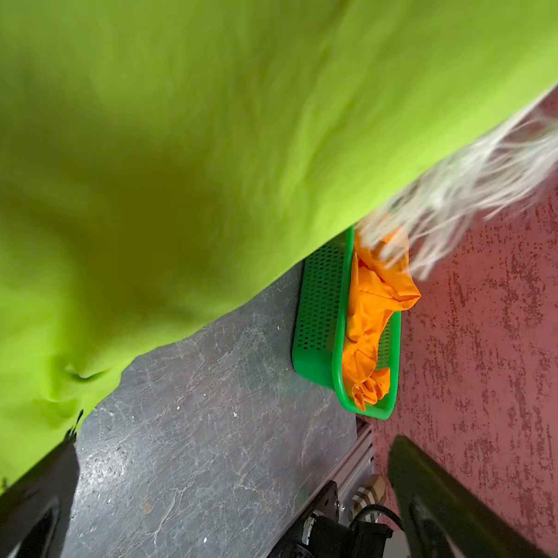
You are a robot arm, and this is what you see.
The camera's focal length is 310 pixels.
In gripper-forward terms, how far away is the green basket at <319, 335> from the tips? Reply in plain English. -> The fingertips would draw level with the green basket at <319, 335> after a forward move of 31.2 centimetres.
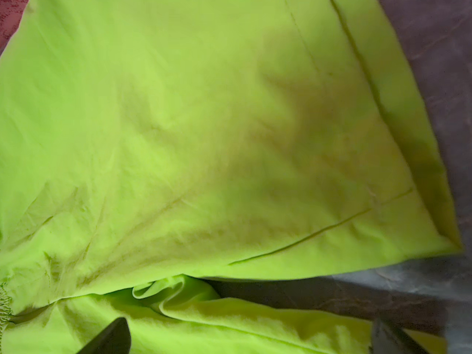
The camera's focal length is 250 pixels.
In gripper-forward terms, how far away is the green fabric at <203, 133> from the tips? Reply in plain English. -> The fingertips would draw level with the green fabric at <203, 133> after a forward move of 10.3 centimetres.
